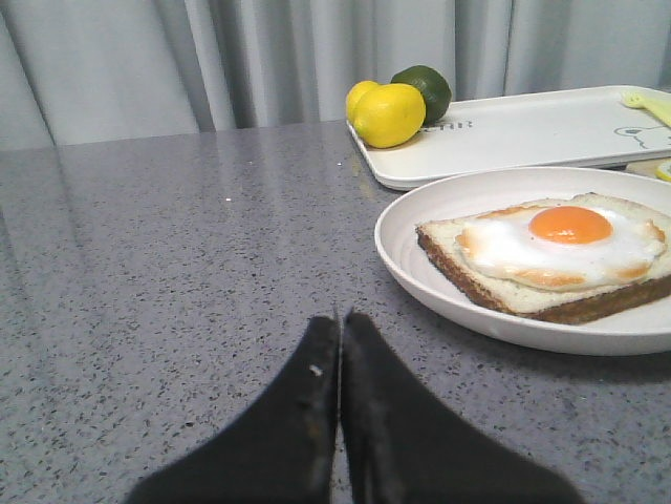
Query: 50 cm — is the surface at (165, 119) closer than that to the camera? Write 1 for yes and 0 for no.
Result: 0
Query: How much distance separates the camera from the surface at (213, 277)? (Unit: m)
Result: approx. 0.321 m
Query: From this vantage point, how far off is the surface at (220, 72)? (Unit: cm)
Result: approx. 66.2 cm
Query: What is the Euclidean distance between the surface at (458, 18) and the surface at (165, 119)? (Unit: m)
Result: approx. 0.404 m
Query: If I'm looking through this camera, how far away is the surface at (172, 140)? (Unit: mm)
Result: approx. 661 mm
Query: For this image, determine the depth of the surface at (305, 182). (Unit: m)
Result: approx. 0.474 m
